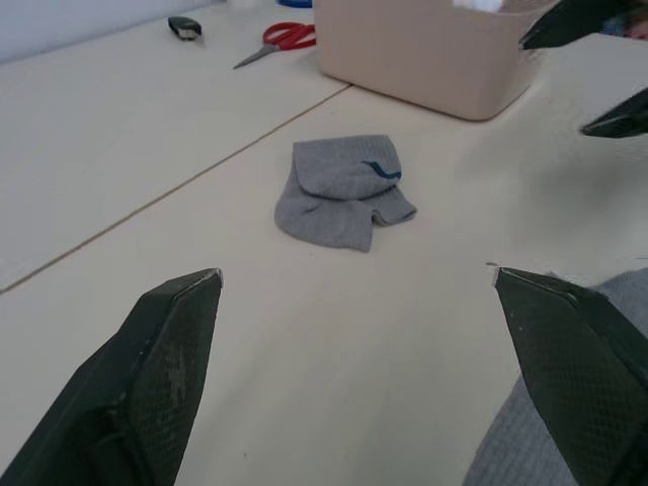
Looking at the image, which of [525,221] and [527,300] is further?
[525,221]

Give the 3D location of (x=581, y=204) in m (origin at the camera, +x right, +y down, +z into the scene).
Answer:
(0.186, -0.027, 0.286)

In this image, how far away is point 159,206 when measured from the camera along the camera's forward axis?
0.297 metres

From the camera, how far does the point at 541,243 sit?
260 millimetres

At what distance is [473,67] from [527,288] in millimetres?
325

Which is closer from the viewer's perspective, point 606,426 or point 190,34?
point 606,426

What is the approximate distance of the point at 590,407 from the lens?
6.5 cm

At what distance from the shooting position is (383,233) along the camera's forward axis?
271mm

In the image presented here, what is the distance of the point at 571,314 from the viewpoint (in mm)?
71

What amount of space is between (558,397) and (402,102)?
383mm

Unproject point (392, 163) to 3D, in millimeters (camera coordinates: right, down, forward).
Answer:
(54, -60, 311)

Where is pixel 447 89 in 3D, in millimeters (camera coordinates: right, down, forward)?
(117, -143, 377)

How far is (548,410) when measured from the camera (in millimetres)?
80

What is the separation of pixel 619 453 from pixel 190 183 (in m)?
0.306

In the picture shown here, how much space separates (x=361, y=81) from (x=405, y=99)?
5.4 cm

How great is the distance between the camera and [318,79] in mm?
459

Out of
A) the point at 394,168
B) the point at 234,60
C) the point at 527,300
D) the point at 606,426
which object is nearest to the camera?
the point at 606,426

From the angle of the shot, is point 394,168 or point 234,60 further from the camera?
point 234,60

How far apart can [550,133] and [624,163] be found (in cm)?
6.5

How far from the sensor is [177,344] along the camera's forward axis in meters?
0.072

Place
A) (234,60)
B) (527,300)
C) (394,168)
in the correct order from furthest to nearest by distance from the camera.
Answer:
(234,60), (394,168), (527,300)

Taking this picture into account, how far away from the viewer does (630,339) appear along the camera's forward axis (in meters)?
0.063

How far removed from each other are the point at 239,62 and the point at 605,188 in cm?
41.9
